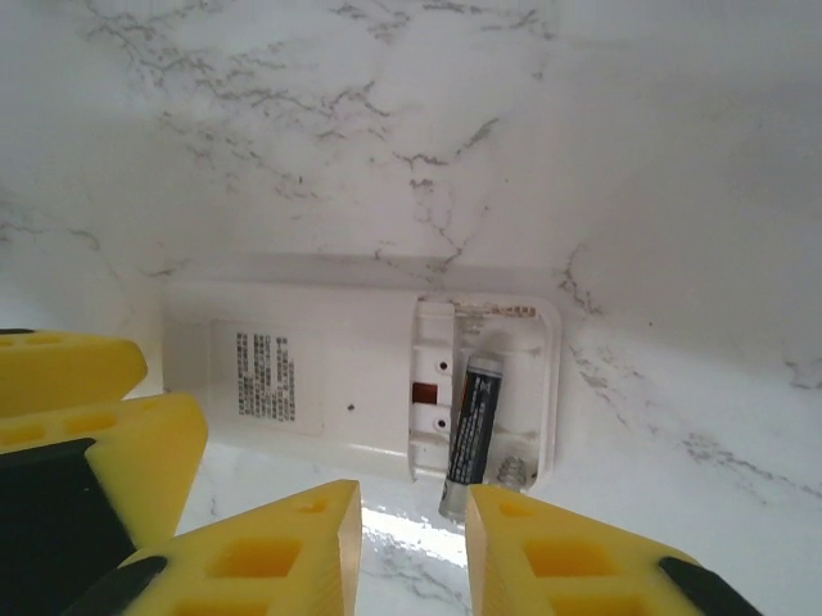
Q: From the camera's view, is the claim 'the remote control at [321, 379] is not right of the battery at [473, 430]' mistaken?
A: no
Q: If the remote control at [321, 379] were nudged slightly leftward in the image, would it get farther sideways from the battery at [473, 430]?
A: yes
